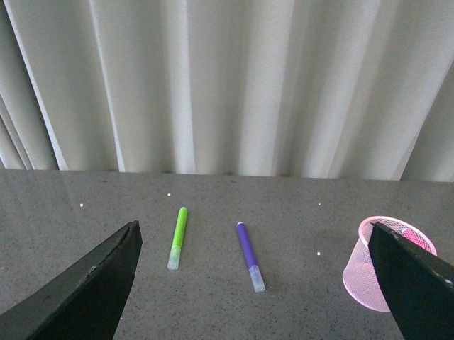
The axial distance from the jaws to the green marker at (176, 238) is 27.6 centimeters.
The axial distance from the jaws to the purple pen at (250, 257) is 24.1 centimeters.
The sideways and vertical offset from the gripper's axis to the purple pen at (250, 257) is 2.9 centimeters to the right and 26.5 centimeters down.
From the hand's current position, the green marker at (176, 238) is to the left.
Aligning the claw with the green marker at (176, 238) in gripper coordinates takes 9.1 centimeters to the left and 25.8 centimeters down.
